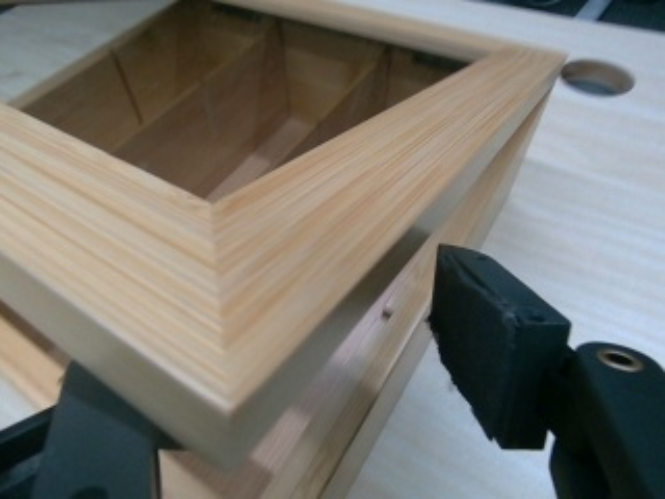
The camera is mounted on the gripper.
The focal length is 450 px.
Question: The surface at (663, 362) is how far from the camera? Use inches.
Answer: 8.3 in

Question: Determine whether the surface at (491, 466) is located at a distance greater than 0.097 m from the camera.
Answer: yes

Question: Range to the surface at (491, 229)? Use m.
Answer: 0.258 m

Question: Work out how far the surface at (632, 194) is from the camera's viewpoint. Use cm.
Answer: 27.4 cm

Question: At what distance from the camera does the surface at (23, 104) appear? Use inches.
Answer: 8.3 in

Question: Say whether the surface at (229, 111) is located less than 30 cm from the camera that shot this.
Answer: yes

